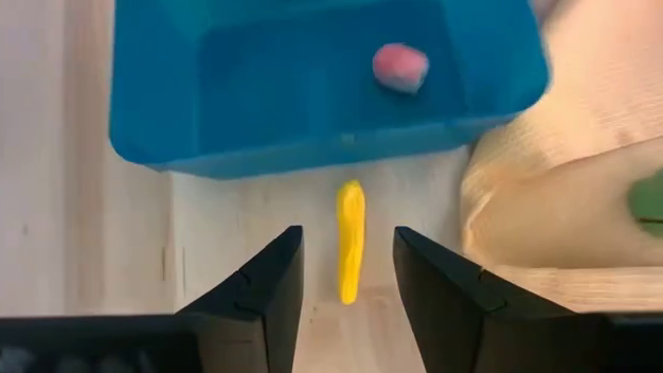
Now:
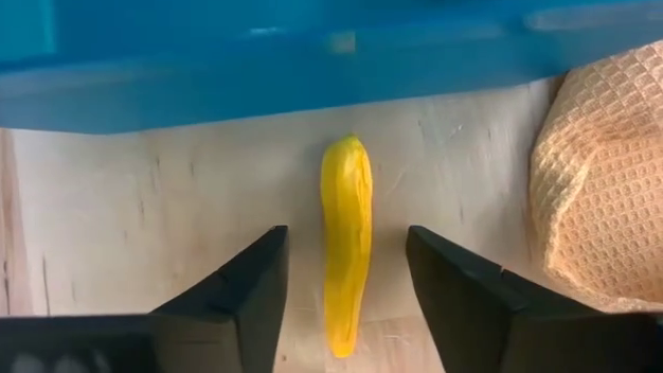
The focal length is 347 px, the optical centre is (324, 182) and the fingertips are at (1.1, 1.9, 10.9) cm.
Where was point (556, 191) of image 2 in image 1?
[470, 207]
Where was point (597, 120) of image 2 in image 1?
[493, 167]
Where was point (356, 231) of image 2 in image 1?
[355, 229]
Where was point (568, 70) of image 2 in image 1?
[475, 139]
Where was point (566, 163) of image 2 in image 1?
[477, 192]
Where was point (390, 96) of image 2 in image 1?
[375, 158]
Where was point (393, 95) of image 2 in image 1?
[376, 157]
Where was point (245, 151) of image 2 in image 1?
[294, 189]
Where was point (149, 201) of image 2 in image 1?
[241, 217]
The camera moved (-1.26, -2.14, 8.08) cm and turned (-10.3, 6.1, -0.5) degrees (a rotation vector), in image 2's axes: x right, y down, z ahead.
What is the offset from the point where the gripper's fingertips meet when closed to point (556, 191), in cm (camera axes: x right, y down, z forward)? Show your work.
Same point in image 1: (470, 207)
Lens distortion: small
Corrected for the turn = (470, 207) rotated by (10.3, -6.1, 0.5) degrees = (429, 146)
Shift in x = 429 - 556 = -127 px
Pixels from centre = 429 - 324 = 105 px
Depth = (focal length * move right - pixels from centre * move ahead) / shift = (347 * (-1.26) - 105 * 8.08) / (-127) = (-437.22 - 848.4) / (-127) = -1285.62 / (-127) = 10.1 cm
Right of the camera = (x - centre x) * depth / focal length = (556 - 324) * 10.1 / 347 = 6.8 cm
Down from the camera = (y - centre y) * depth / focal length = (191 - 182) * 10.1 / 347 = 0.3 cm
From the fingertips = (right, down, depth) - fingertips = (6.8, 0.3, 10.1) - (1.1, 1.9, 10.9) = (5.7, -1.6, -0.8) cm
Between the fingers? no
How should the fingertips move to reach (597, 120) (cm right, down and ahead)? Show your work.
Same point in image 1: (493, 167)
Lens distortion: small
Corrected for the turn = (493, 167) rotated by (10.3, -6.1, 0.5) degrees = (453, 107)
Shift in x = 453 - 597 = -144 px
Pixels from centre = 453 - 324 = 129 px
Depth = (focal length * move right - pixels from centre * move ahead) / shift = (347 * (-1.26) - 129 * 8.08) / (-144) = (-437.22 - 1042.32) / (-144) = -1479.54 / (-144) = 10.3 cm
Right of the camera = (x - centre x) * depth / focal length = (597 - 324) * 10.3 / 347 = 8.1 cm
Down from the camera = (y - centre y) * depth / focal length = (120 - 182) * 10.3 / 347 = -1.8 cm
From the fingertips = (right, down, depth) - fingertips = (8.1, -1.8, 10.3) - (1.1, 1.9, 10.9) = (7.0, -3.7, -0.6) cm
Between the fingers? no
